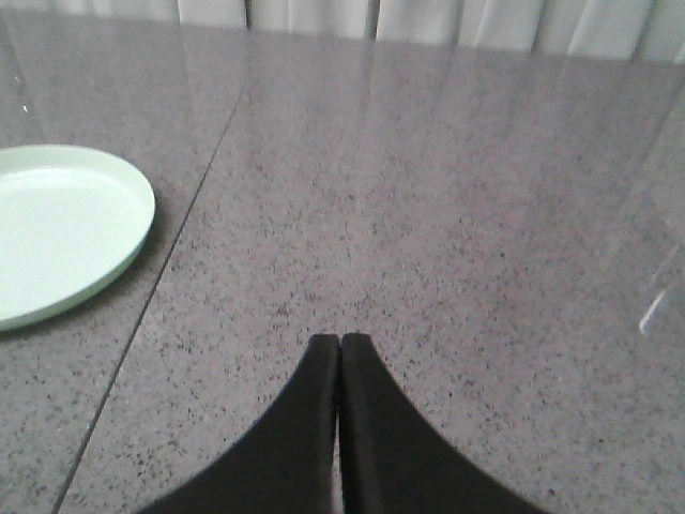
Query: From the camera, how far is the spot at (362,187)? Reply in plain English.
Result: Roughly 44.3 cm from the viewpoint.
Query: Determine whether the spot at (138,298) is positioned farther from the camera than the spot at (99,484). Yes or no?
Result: Yes
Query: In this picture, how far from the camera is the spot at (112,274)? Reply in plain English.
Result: It's roughly 33.1 cm from the lens.
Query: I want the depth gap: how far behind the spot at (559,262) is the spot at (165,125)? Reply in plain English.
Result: 10.8 cm behind.
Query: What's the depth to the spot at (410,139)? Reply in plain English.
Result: 50.8 cm, roughly.
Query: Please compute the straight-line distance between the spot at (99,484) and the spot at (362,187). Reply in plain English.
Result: They're about 28.1 cm apart.
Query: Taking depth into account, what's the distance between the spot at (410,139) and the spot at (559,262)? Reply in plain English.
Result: Approximately 18.9 cm.
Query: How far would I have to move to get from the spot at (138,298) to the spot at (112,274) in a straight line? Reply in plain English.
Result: My estimate is 2.2 cm.
